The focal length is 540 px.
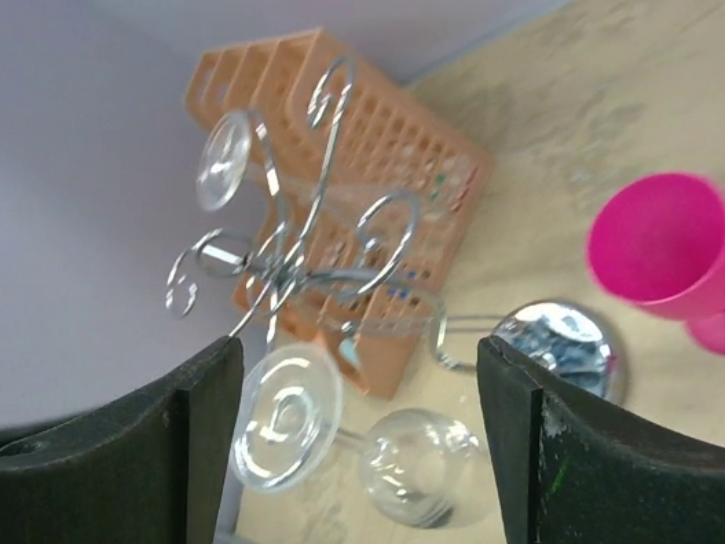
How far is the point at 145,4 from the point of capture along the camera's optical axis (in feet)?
2.667

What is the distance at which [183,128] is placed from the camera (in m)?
0.891

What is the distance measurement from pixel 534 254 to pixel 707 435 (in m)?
0.238

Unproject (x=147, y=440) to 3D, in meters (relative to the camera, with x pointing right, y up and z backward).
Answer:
(-0.034, -0.027, -0.084)

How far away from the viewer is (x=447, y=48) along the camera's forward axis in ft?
2.601

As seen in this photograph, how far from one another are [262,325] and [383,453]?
2.122 ft

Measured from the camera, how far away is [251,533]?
0.783m

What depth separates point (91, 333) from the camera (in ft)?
2.507

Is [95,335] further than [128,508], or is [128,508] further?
[95,335]

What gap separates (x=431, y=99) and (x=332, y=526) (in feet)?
1.956

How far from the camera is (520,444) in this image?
10.9cm

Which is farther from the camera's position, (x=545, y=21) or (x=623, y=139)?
(x=545, y=21)

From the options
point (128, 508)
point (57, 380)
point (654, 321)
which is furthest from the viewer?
point (57, 380)

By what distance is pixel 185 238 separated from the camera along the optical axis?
0.869 m

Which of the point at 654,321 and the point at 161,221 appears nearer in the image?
the point at 654,321

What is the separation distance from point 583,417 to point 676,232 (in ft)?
1.039

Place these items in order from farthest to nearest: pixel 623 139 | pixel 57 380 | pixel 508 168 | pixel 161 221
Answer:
pixel 161 221
pixel 57 380
pixel 508 168
pixel 623 139

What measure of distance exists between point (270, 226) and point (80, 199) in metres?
0.275

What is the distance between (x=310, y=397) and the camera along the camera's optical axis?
239mm

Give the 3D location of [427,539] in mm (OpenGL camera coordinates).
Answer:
(68, -282, -559)

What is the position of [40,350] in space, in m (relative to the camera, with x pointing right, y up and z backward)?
(-0.435, -0.106, -0.721)

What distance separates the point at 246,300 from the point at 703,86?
657 millimetres

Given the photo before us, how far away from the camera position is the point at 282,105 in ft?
1.874
